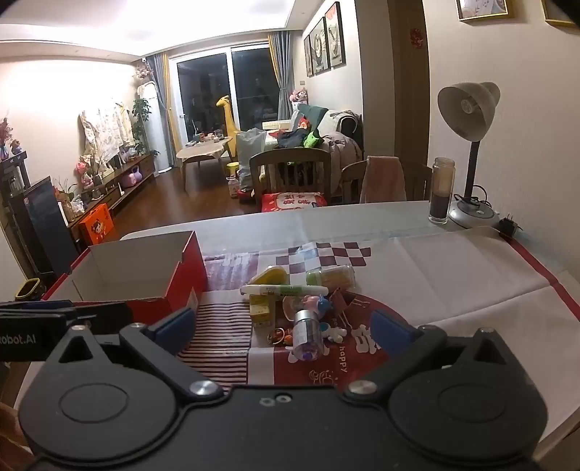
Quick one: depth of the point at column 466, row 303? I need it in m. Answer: 0.40
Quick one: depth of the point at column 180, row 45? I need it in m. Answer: 3.48
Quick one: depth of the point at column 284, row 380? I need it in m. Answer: 0.33
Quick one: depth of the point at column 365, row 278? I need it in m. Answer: 0.50
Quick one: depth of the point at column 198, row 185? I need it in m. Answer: 3.52
